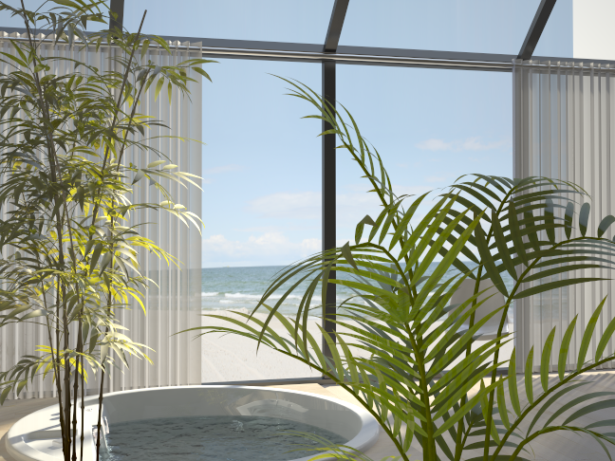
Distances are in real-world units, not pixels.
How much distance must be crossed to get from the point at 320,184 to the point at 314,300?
2176 millimetres

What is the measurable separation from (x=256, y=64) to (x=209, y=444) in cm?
1242

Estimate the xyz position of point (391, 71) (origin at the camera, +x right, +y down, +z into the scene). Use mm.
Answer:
(1589, -3013, 15857)

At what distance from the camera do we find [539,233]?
18.4 ft

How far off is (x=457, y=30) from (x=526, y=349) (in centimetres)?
1128

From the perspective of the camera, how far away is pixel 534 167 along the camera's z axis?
5.62 meters

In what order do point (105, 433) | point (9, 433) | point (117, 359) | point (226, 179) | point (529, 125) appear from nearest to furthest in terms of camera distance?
1. point (9, 433)
2. point (105, 433)
3. point (117, 359)
4. point (529, 125)
5. point (226, 179)

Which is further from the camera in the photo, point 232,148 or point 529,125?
point 232,148

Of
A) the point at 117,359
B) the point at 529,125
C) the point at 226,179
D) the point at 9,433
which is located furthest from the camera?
the point at 226,179

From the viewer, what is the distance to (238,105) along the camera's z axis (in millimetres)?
15533

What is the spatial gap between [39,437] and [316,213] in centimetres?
1238

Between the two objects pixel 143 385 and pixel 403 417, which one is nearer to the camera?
pixel 403 417

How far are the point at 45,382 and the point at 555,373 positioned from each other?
3.32 metres

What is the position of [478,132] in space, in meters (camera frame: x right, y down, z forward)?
(3.23, -1.86, 15.88)

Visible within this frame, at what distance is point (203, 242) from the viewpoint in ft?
50.7

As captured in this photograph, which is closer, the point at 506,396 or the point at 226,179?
the point at 506,396

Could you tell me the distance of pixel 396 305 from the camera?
1.22 metres

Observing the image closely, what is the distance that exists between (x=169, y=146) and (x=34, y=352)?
1.41 metres

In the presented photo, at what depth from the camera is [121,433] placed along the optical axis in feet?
13.3

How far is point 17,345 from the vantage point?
15.6 ft

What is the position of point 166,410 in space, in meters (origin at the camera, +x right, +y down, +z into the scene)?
(-0.74, 0.94, 4.40)

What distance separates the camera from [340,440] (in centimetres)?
395

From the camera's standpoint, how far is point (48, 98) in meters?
2.24
